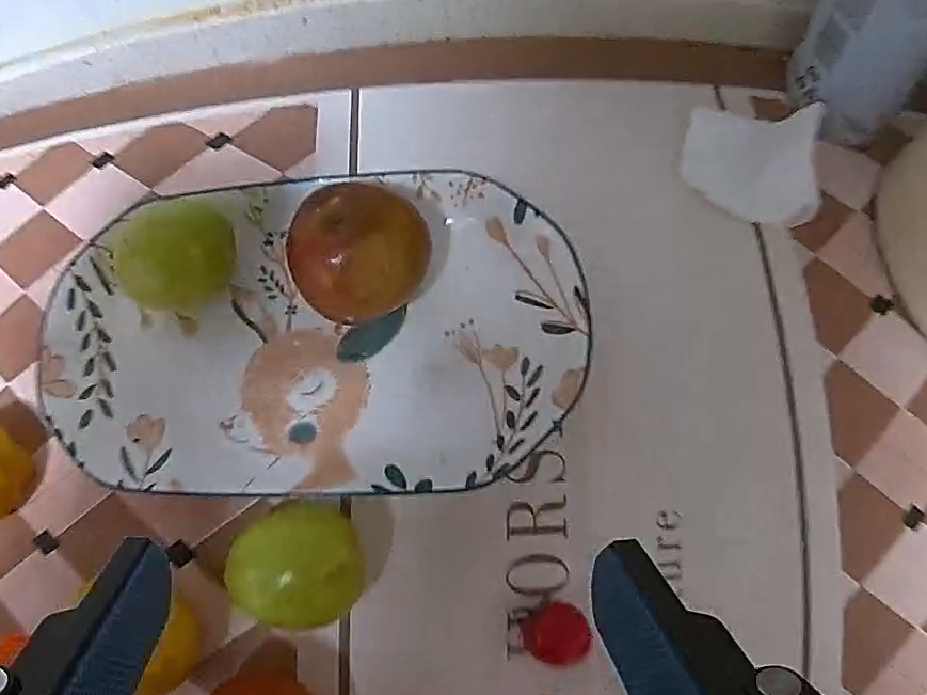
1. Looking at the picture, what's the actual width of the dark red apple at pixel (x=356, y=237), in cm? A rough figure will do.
6 cm
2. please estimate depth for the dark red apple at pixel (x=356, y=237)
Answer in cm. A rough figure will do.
27 cm
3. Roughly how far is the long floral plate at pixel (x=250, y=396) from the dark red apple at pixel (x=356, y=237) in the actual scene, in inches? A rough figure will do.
4 in
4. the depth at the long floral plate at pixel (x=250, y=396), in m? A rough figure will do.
0.32 m
